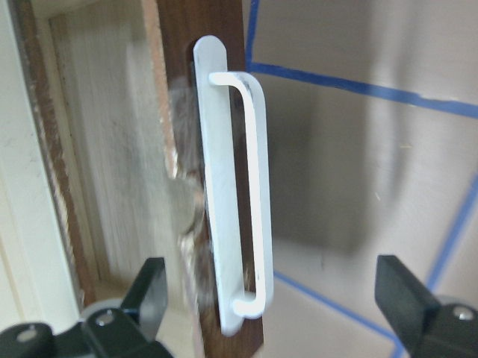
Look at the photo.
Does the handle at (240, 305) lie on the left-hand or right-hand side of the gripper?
For the handle at (240, 305), it's left.
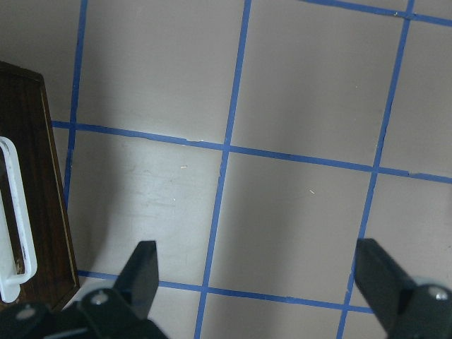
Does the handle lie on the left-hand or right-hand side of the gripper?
For the handle, it's left.
